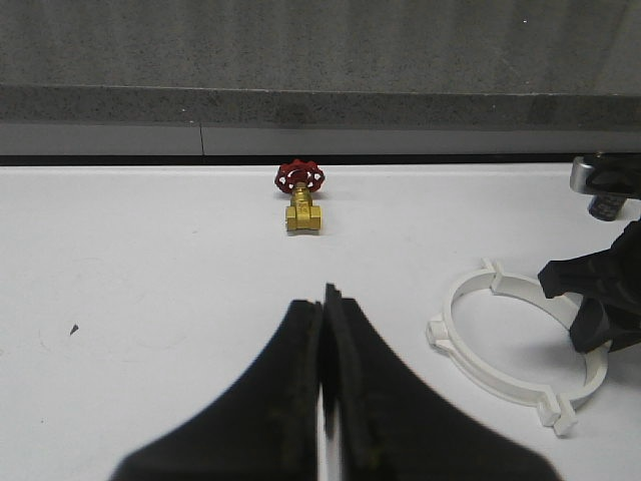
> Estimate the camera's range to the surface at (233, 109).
52.3 cm
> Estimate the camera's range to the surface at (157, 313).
40.4 cm
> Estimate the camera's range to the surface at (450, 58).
60.7 cm
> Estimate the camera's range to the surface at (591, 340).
36.9 cm
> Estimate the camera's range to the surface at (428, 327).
40.2 cm
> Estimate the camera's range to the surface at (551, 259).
48.1 cm
